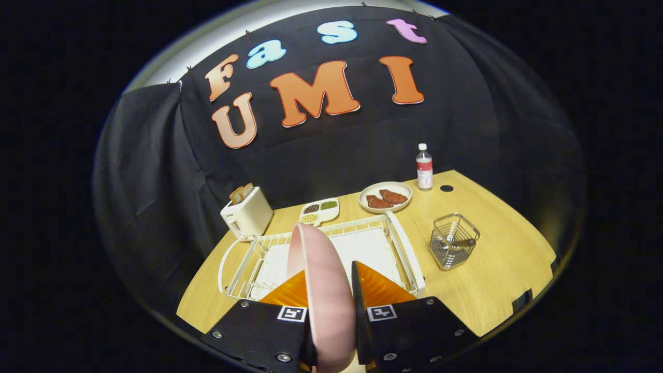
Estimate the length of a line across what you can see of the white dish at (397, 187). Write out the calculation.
True span ≈ 20.0 cm
Edge pixels: (359, 200), (412, 194)
Span in pixels = √((412 − 359)² + (200 − 194)²) = 53 px
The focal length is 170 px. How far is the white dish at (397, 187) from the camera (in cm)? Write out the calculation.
Depth = focal length × true span ÷ span in pixels = 170 × 20.0 ÷ 53 = 64.2 cm
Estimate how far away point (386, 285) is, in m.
0.09
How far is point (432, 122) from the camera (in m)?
0.61
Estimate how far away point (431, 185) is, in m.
0.57
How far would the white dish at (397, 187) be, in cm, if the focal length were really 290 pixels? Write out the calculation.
Depth = focal length × true span ÷ span in pixels = 290 × 20.0 ÷ 53 = 109.4 cm
